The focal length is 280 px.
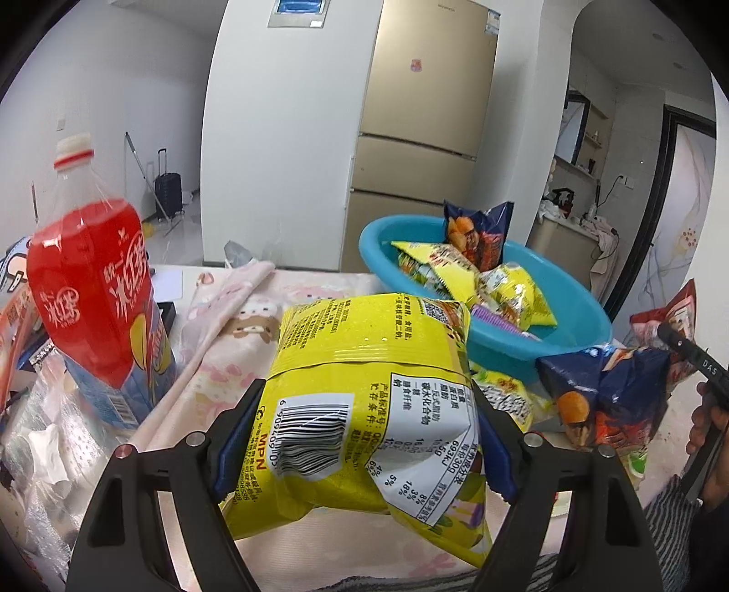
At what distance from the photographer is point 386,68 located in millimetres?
801

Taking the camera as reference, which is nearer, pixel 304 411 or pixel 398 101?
pixel 304 411

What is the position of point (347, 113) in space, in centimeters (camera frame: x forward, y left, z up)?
(130.8, 9.4, 109.7)

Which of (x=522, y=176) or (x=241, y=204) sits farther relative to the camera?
(x=241, y=204)

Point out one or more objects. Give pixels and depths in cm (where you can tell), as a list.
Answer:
- red drink bottle (91, 296)
- blue basin (501, 349): 18.7 cm
- yellow snack bag (374, 378): 7.8 cm
- dark blue snack bag (606, 401)

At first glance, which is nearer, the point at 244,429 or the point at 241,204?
the point at 244,429

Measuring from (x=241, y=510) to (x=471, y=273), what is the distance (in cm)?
32.2

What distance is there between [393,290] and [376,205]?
100.7cm

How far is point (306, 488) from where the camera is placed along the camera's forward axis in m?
0.07

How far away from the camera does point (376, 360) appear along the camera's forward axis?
0.270 feet

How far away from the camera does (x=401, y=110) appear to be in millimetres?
913

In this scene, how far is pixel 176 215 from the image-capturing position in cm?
252.6

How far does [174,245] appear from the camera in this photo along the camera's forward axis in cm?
195.8

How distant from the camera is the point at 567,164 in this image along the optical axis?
1.45m

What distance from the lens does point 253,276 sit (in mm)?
341

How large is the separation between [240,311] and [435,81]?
45.43 inches

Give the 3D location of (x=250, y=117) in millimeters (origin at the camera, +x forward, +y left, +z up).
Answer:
(1250, 655, 1095)

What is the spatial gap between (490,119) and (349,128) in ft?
2.79
